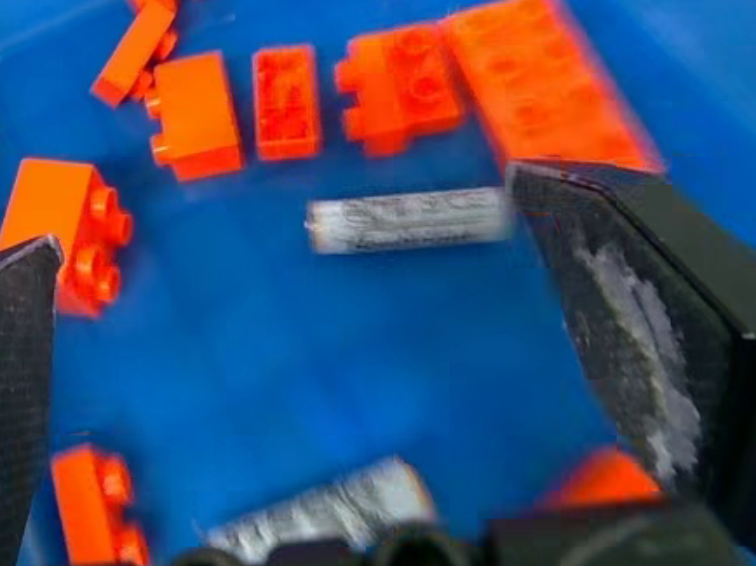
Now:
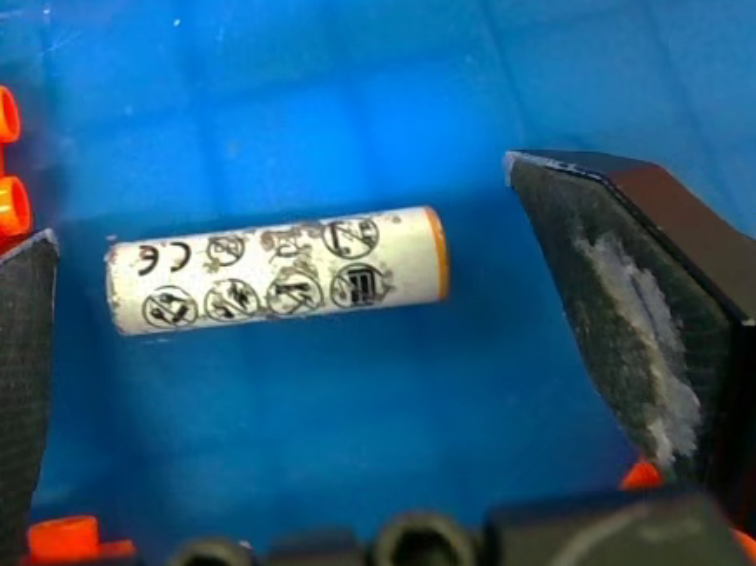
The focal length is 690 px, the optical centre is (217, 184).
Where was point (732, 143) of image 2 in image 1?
[527, 377]
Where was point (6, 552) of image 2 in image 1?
on the gripper
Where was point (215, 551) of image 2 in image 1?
on the gripper
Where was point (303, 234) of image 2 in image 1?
[285, 526]
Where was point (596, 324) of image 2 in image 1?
on the gripper
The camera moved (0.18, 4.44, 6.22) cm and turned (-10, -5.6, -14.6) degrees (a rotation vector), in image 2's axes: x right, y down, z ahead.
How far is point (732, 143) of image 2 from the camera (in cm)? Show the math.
In image 1: (527, 377)
Lens distortion: too large to triangulate
Depth by eye ≈ 10.5 cm
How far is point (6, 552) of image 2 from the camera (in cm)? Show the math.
In image 1: it moves with the camera, so can't triangulate
Depth by eye ≈ 7.2 cm
